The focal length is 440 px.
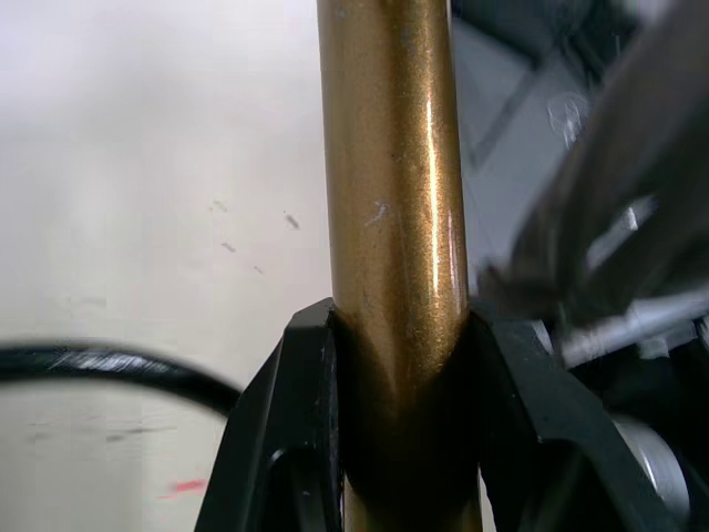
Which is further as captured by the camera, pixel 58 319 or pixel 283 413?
pixel 58 319

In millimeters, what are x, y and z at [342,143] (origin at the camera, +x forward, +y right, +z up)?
(82, -2, 22)

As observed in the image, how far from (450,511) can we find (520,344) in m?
0.031

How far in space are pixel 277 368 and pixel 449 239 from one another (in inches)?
1.46

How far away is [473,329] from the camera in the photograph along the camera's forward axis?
0.258 ft

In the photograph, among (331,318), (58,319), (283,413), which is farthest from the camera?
(58,319)

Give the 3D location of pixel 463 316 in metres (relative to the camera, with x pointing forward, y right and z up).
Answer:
(0.079, 0.020, -0.009)

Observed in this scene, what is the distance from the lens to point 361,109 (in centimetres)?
7.9

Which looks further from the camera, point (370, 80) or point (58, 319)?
point (58, 319)

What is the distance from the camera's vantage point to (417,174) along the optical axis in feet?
0.254

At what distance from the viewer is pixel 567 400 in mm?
60

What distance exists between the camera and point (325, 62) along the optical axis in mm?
86

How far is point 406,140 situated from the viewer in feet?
0.255

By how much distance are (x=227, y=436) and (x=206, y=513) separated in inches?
0.41

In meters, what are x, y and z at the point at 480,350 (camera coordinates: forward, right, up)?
(0.074, 0.022, -0.015)

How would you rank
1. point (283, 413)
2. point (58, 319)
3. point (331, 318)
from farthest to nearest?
point (58, 319) > point (331, 318) > point (283, 413)

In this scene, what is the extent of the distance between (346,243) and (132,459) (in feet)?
0.420

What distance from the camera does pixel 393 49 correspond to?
79mm

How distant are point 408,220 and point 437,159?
13 millimetres

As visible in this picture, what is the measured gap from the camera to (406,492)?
0.073 m

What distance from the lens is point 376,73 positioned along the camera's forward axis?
7.9 cm

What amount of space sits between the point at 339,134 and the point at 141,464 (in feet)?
0.455
